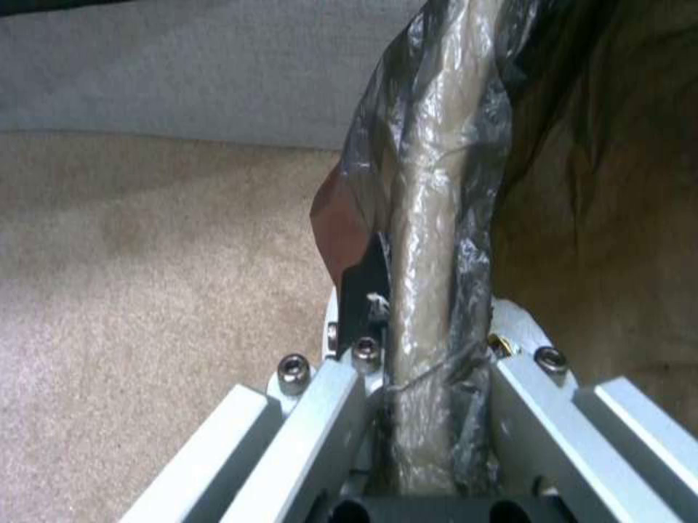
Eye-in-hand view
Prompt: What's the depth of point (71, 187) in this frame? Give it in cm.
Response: 46.4

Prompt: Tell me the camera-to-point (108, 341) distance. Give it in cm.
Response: 40.9

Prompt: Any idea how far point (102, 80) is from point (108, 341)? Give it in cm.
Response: 23.0

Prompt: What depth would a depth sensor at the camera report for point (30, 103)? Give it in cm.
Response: 44.1

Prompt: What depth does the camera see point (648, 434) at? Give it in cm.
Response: 7.4

